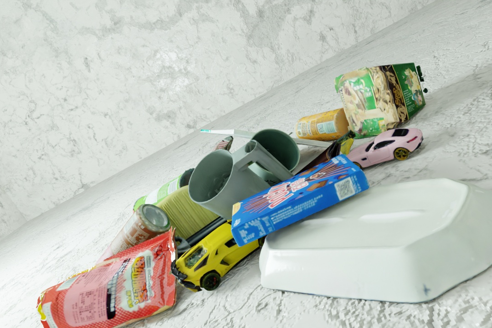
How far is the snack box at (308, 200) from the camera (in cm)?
48.9
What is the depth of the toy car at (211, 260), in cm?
53.4
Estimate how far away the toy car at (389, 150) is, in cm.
59.8
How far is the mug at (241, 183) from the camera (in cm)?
59.3
